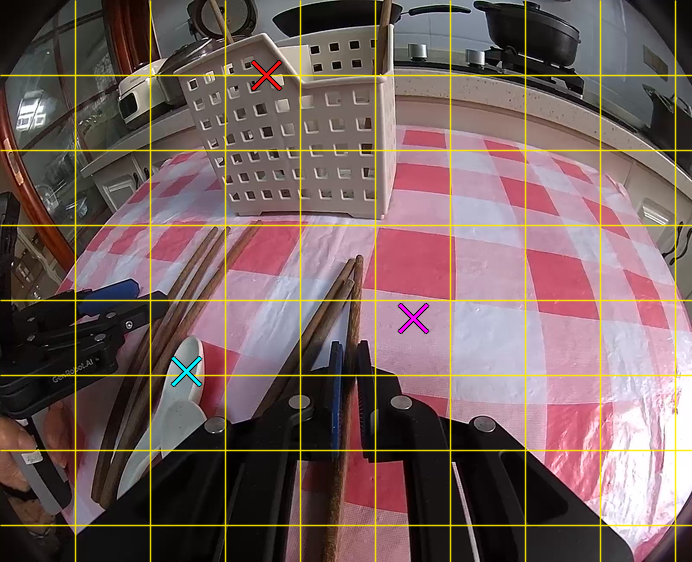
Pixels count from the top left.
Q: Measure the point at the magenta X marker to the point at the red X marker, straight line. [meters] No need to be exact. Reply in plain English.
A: Estimated: 0.17m.
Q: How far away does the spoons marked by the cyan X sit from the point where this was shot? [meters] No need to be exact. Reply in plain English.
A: Estimated at 0.12m.
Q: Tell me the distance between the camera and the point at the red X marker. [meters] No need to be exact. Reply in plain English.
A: Estimated at 0.12m.
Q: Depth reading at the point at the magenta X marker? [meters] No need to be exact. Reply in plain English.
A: Its depth is about 0.14m.
